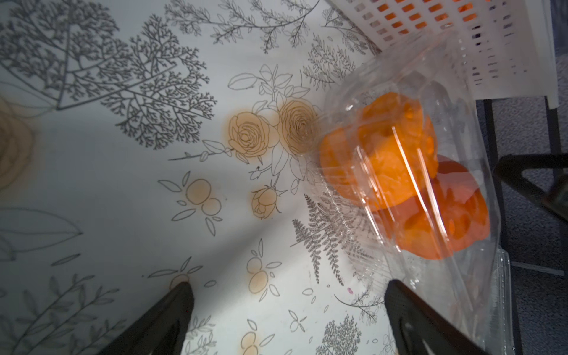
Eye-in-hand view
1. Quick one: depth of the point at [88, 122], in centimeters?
Around 8.2 cm
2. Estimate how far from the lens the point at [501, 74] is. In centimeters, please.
Around 18.3 cm
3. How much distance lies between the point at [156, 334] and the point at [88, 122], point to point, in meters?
Around 0.084 m
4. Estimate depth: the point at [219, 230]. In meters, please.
Around 0.108 m
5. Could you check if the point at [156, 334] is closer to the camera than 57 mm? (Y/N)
N
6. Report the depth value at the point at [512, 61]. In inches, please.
Around 6.5 in
